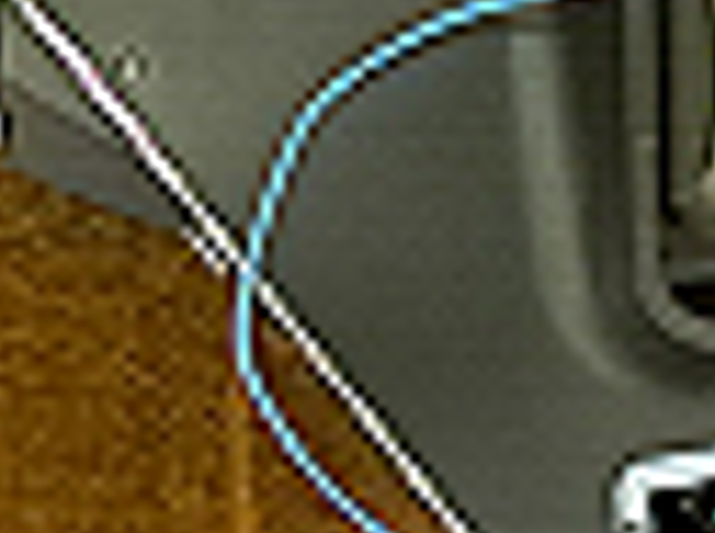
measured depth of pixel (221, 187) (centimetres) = 37.9
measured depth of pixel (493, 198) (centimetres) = 38.2
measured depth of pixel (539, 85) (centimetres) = 37.6
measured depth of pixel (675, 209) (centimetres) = 36.7
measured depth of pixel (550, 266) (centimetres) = 38.6
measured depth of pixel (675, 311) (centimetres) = 37.7
